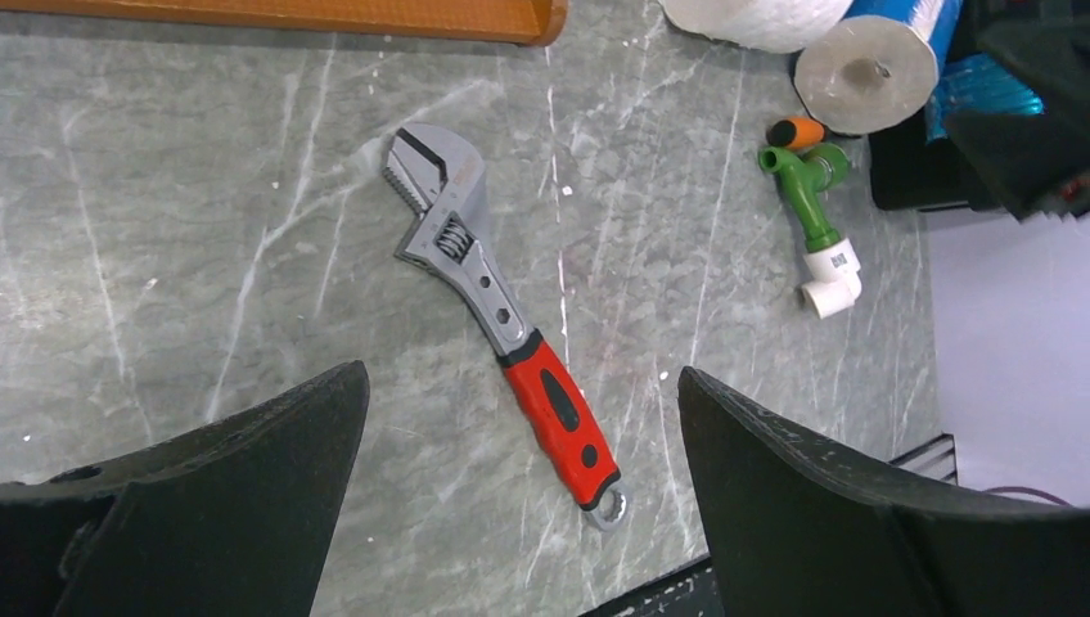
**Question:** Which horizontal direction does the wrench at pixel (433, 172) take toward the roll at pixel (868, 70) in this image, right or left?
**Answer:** Right.

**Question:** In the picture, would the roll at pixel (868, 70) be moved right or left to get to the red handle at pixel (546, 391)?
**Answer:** Left.

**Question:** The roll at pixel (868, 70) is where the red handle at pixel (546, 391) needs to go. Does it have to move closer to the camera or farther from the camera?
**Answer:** Farther.

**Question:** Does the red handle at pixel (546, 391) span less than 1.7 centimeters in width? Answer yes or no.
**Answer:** No.

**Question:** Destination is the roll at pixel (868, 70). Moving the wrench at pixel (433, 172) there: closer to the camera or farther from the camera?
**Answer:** Farther.

